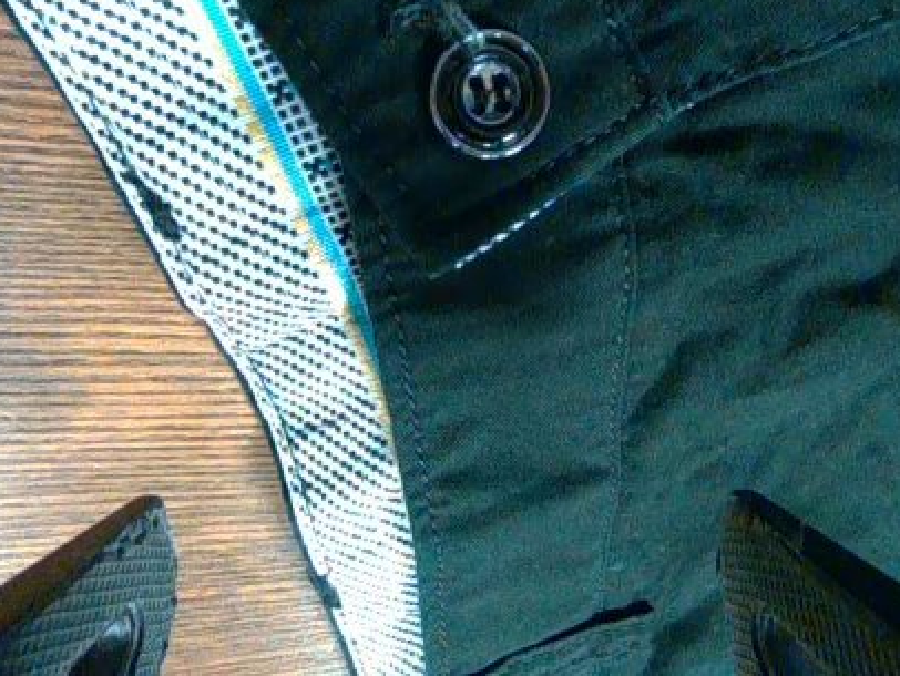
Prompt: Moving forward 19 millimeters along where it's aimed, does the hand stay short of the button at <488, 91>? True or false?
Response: true

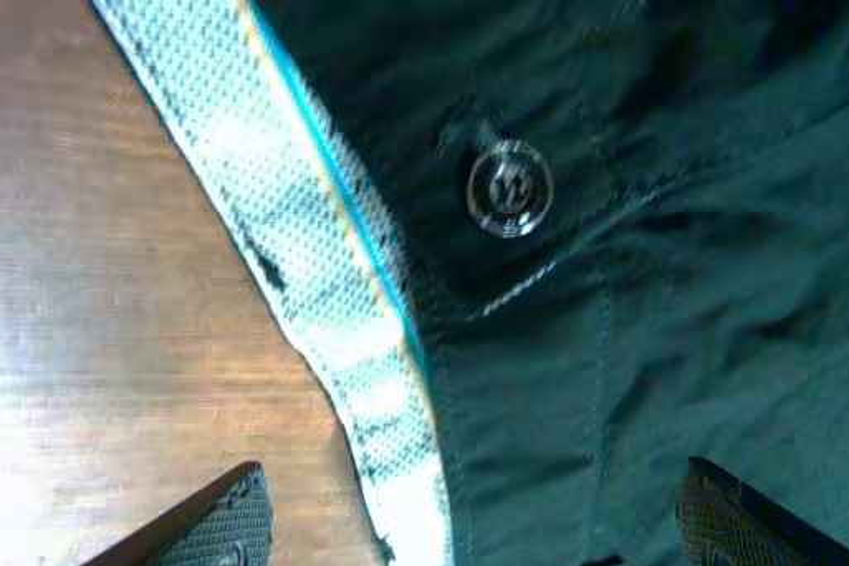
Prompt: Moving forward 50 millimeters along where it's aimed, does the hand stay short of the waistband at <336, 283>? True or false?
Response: false

